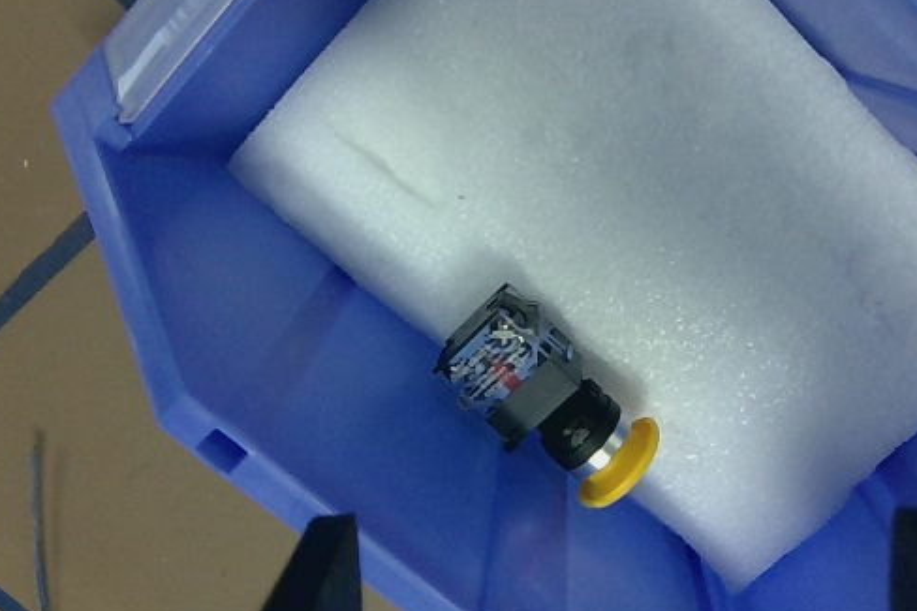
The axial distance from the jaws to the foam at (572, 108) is 14.8cm.
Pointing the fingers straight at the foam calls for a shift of 0.5cm left and 8.1cm up.
